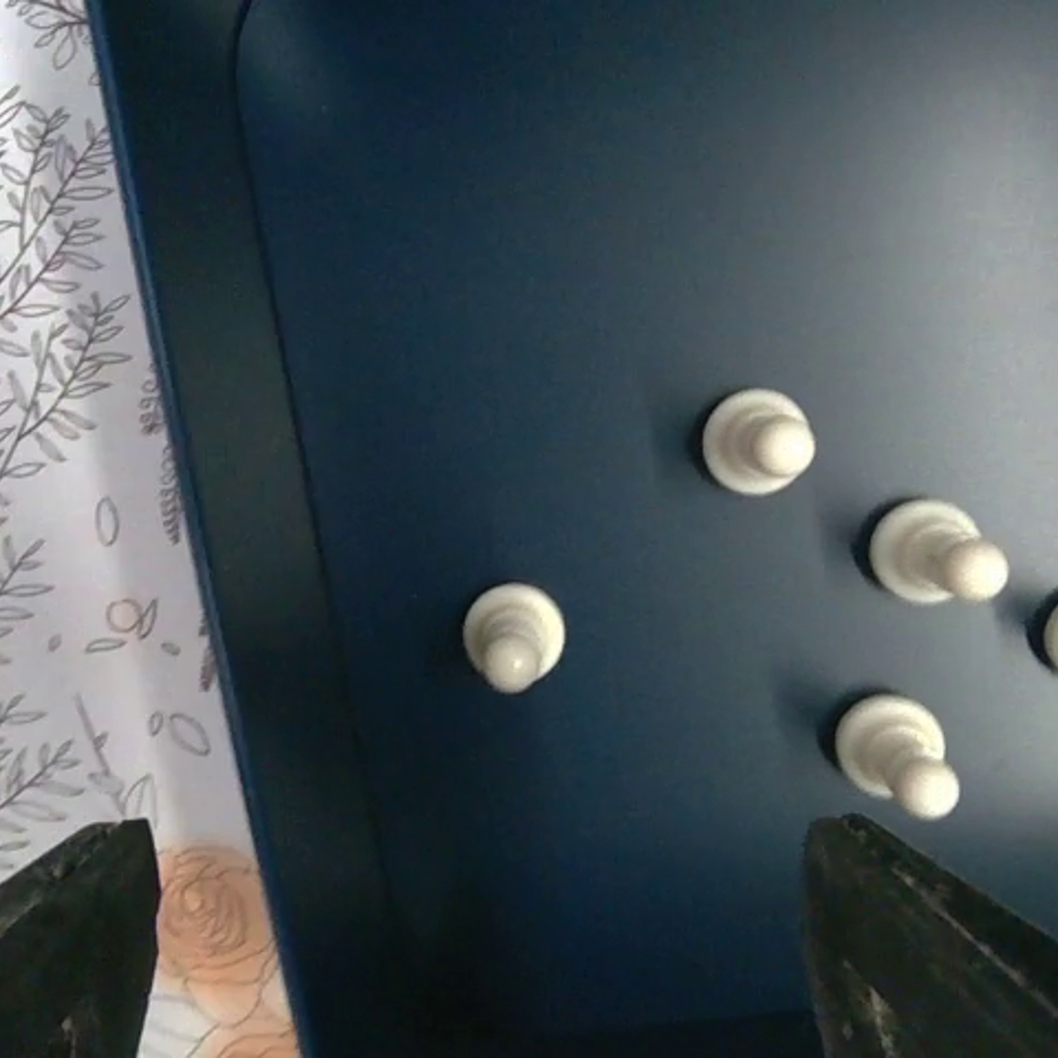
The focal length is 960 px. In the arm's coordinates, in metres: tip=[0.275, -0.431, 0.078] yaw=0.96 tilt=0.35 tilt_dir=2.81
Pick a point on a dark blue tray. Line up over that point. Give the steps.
Dark blue tray: at (527, 219)
Where the gripper would land: (514, 698)
Offset right in the picture ≈ 0.002 m
Offset up in the picture ≈ 0.076 m
Picture right, in the arm's axes = (cos(yaw), sin(yaw)) = (cos(0.96), sin(0.96)) = (0.574, 0.819)
Picture up, in the arm's axes = (-sin(yaw), cos(yaw)) = (-0.819, 0.574)
Move = offset right × picture right + offset up × picture up = 0.002 × (0.574, 0.819) + 0.076 × (-0.819, 0.574) = (-0.061, 0.045) m
Goal = tip + move = (0.275, -0.431) + (-0.061, 0.045) = (0.214, -0.386) m
Length of the move = √((-0.061)² + 0.045²) = 0.076 m
Lined up already (within 0.02 m)? 0.076 ≥ 0.02, so no
